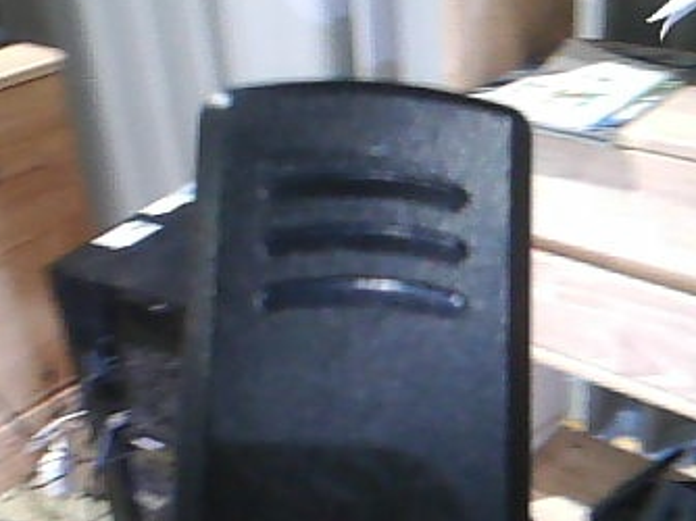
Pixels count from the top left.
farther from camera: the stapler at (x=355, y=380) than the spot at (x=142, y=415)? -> no
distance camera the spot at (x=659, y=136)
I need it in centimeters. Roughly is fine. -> 111 centimeters
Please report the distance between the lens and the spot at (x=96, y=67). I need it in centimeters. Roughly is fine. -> 226 centimeters
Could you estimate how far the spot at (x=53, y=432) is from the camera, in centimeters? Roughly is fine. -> 185 centimeters
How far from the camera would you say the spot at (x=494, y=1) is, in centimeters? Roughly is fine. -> 125 centimeters
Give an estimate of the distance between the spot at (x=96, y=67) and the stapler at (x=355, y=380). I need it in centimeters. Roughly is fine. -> 227 centimeters
